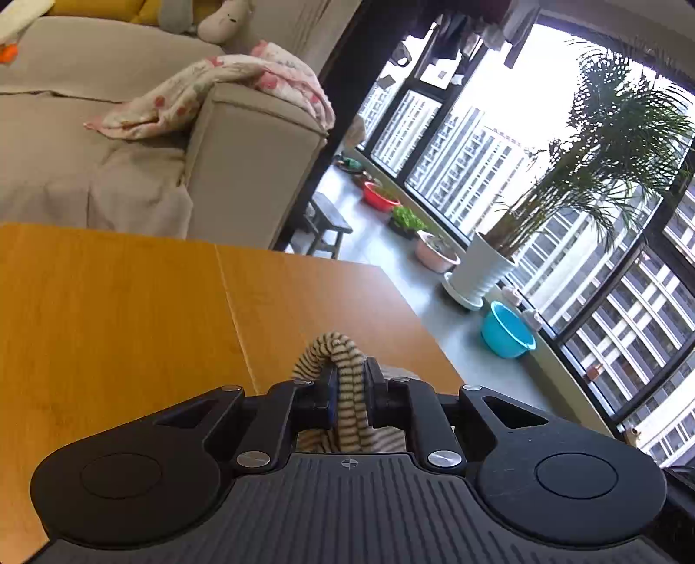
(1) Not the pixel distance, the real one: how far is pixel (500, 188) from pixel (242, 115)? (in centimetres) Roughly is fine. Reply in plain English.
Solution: Looks like 216 cm.
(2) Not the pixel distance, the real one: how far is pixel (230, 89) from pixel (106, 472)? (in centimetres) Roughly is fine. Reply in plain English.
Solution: Looks like 66 cm.
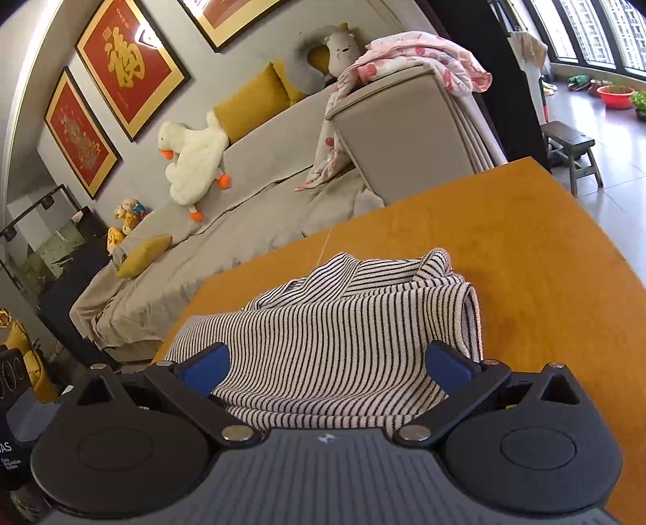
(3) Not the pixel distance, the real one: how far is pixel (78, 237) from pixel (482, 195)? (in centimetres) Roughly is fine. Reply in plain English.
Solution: Looks like 304 cm.
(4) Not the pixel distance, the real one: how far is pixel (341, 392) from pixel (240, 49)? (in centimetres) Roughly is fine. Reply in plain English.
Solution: Looks like 162 cm.
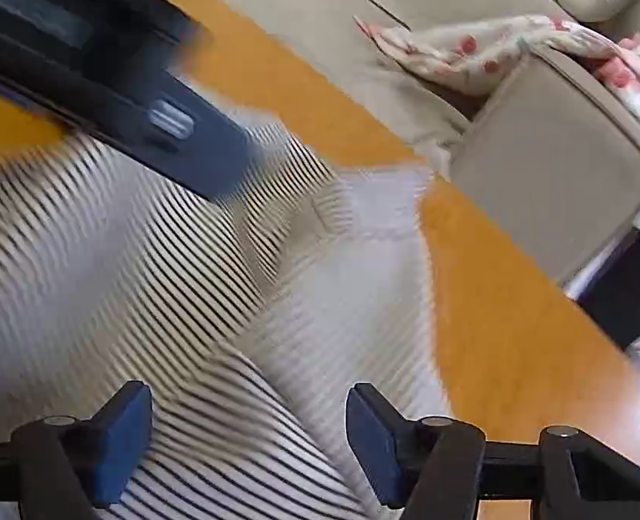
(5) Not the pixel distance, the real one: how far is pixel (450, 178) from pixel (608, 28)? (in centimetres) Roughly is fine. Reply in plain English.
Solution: Looks like 79 cm.
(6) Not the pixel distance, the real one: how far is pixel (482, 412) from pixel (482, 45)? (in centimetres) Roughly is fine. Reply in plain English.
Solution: Looks like 75 cm.
